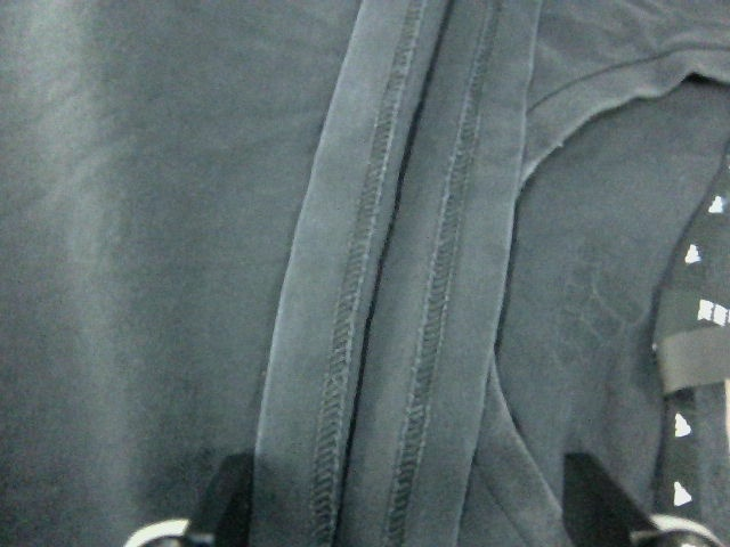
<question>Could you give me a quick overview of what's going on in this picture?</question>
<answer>A close-up view shows dark grey cloth with stitched edges running from top to bottom and a curved fold at the upper right. Dark gripper tips poke in from the bottom edge. Along the right side is a dark strip with small white shapes on it.</answer>
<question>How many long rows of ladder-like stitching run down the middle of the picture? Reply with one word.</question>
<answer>Two</answer>
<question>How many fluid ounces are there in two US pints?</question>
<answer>Two US pints equal 32 US fluid ounces.</answer>
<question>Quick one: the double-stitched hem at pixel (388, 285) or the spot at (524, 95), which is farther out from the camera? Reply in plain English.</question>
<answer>The spot at (524, 95) is deeper.</answer>
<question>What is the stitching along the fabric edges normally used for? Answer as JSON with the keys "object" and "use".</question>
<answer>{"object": "stitching", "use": "holding folded fabric edges in place and stopping them from fraying"}</answer>
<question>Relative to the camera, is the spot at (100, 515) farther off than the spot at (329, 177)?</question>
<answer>No</answer>
